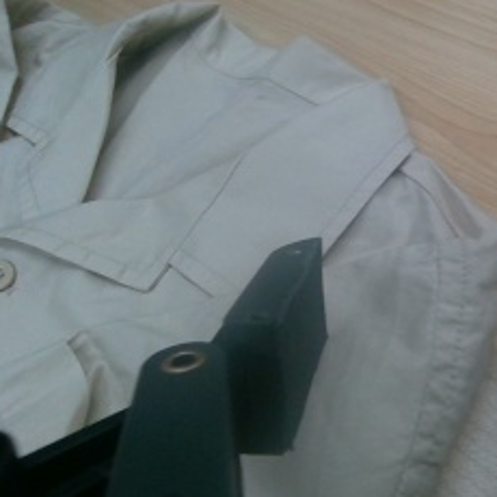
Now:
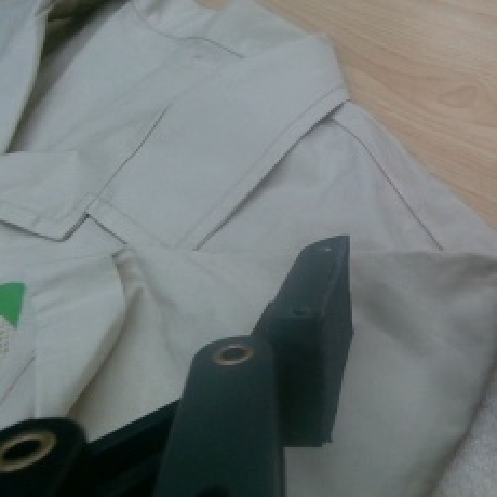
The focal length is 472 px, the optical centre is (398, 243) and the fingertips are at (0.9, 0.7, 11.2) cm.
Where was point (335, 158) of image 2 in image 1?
[407, 212]
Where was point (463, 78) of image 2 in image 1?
out of view
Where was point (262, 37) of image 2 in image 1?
[324, 80]
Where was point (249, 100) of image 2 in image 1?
[322, 152]
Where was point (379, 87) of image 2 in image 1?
[447, 144]
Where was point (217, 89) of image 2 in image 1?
[290, 141]
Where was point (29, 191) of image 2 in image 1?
[112, 240]
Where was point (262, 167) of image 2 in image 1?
[340, 222]
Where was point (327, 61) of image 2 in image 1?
[391, 110]
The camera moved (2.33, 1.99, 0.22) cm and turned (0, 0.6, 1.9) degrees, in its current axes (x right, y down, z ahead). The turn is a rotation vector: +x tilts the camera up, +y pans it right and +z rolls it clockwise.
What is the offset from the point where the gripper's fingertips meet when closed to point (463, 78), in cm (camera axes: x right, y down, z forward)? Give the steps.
Same point in image 1: out of view, so can't triangulate
Depth: about 18.1 cm
Right of the camera = (x - centre x) * depth / focal length = (463 - 398) * 18.1 / 472 = 2.5 cm
Down from the camera = (y - centre y) * depth / focal length = (78 - 243) * 18.1 / 472 = -6.3 cm
From the fingertips = (right, down, depth) - fingertips = (2.5, -6.3, 18.1) - (0.9, 0.7, 11.2) = (1.6, -7.0, 6.9) cm
If I closed now, would that point be between the fingertips? no
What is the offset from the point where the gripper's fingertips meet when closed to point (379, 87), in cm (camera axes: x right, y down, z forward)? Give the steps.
Same point in image 1: (447, 144)
Lens distortion: small
With the camera's turn undone = (447, 144) rotated by (0, -0.6, -1.9) degrees = (439, 143)
Disparity in x = 439 - 379 = 60 px
Pixels from centre = 439 - 398 = 41 px
Depth = (focal length * move right - pixels from centre * move ahead) / disparity = (472 * 2.33 - 41 * 0.22) / 60 = (1099.76 - 9.02) / 60 = 1090.74 / 60 = 18.2 cm
Right of the camera = (x - centre x) * depth / focal length = (379 - 398) * 18.2 / 472 = -0.7 cm
Down from the camera = (y - centre y) * depth / focal length = (87 - 243) * 18.2 / 472 = -6.0 cm
From the fingertips = (right, down, depth) - fingertips = (-0.7, -6.0, 18.2) - (0.9, 0.7, 11.2) = (-1.6, -6.7, 7.0) cm
If I closed now, would that point be between the fingertips? no
